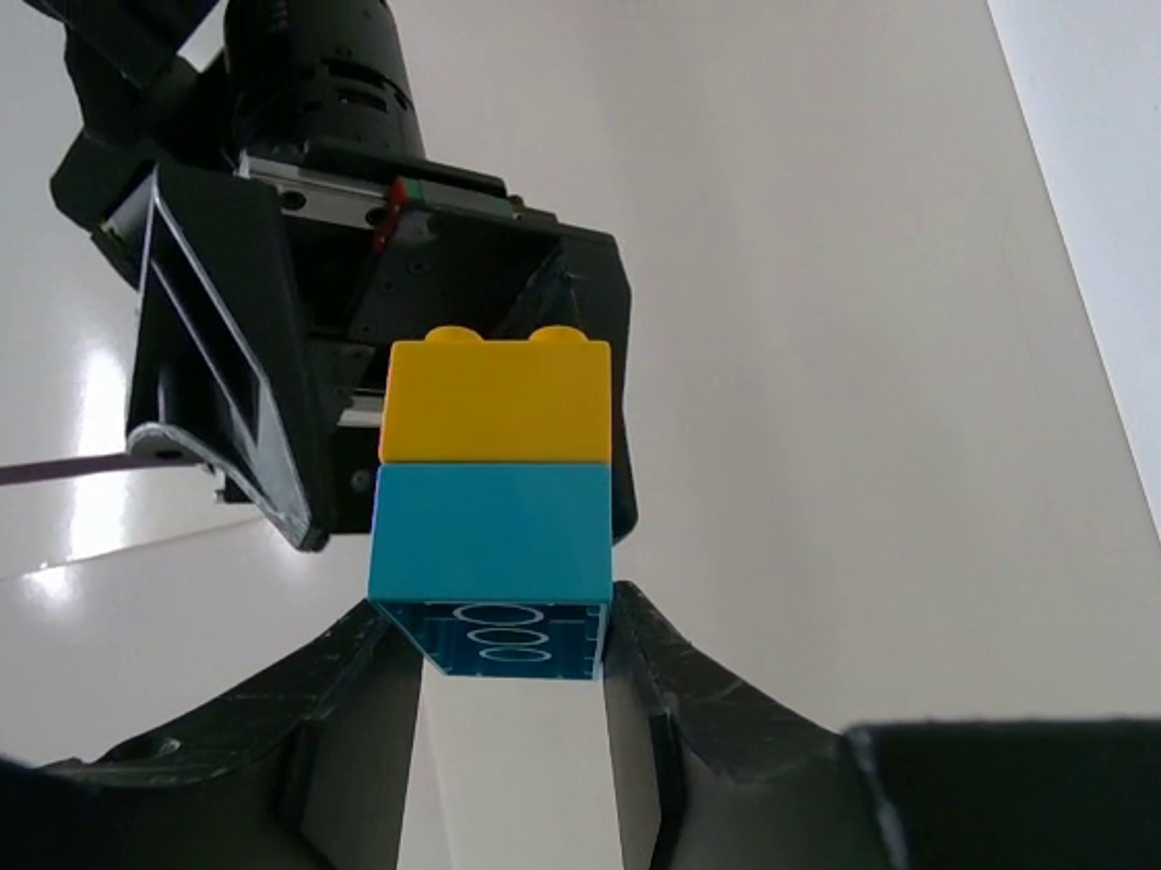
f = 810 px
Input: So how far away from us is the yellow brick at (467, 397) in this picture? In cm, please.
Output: It's roughly 10.9 cm from the lens.
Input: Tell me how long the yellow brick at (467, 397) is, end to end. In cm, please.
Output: I make the yellow brick at (467, 397) about 3.0 cm.
